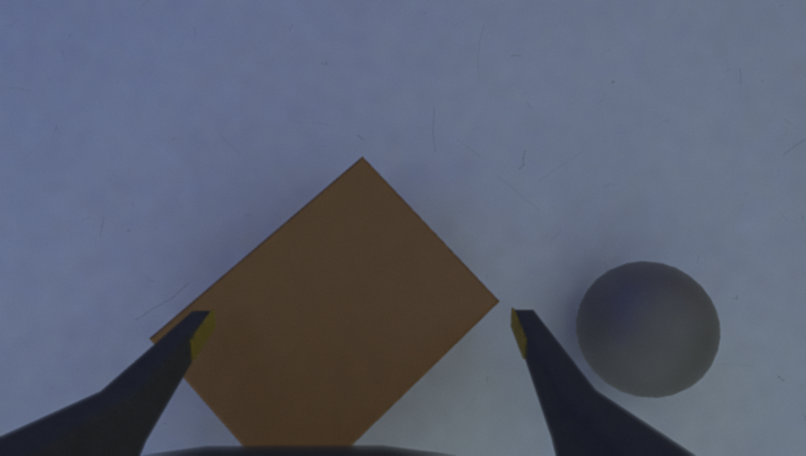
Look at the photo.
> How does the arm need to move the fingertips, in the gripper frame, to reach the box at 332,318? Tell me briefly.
Move the gripper 1.0 centimetres to the left, 1.0 centimetres down and 2.2 centimetres forward.
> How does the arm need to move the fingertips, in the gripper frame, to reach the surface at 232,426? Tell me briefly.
Move the gripper 3.5 centimetres to the left, 3.4 centimetres down and 0.7 centimetres forward.
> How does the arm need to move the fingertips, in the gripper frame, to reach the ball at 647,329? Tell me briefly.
Move the gripper 8.0 centimetres to the right, 1.7 centimetres down and 3.0 centimetres forward.
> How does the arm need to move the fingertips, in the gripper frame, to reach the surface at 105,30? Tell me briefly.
Move the gripper 9.8 centimetres to the left, 6.7 centimetres up and 10.3 centimetres forward.
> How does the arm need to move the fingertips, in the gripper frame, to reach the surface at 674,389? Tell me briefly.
Move the gripper 9.0 centimetres to the right, 3.6 centimetres down and 3.1 centimetres forward.
